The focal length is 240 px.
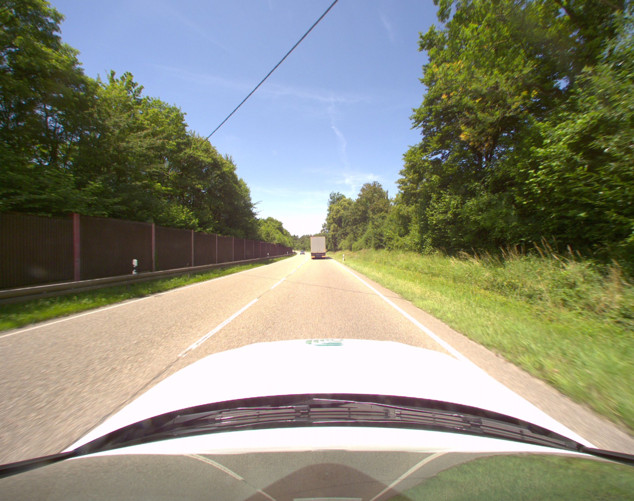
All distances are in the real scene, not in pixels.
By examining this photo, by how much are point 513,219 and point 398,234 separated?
15.9m

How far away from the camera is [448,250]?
15418 millimetres

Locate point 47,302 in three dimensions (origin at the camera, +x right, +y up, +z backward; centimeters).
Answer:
(-753, -145, -651)

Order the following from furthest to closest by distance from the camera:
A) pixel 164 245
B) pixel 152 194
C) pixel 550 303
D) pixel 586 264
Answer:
1. pixel 152 194
2. pixel 164 245
3. pixel 586 264
4. pixel 550 303

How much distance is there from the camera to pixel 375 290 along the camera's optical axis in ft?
29.3

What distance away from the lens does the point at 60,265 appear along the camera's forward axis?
8.26m

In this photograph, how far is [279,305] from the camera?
263 inches

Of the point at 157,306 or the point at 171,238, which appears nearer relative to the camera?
the point at 157,306

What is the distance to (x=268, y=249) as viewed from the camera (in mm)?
42235

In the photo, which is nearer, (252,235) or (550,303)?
(550,303)

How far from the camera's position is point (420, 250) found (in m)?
19.0

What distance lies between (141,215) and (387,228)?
2294 centimetres

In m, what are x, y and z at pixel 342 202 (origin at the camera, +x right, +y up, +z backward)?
(6.73, 14.55, -75.73)

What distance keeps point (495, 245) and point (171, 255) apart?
17.4 meters

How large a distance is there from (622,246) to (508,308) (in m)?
2.98

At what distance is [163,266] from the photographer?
13.7m

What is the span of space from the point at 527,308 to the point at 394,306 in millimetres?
2982

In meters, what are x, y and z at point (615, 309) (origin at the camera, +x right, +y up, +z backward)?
(5.83, -1.17, -4.70)

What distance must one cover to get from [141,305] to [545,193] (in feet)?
43.3

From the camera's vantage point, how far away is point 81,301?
7075 mm

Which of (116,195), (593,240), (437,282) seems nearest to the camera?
(593,240)

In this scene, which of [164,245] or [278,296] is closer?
[278,296]

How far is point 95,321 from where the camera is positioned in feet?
18.1
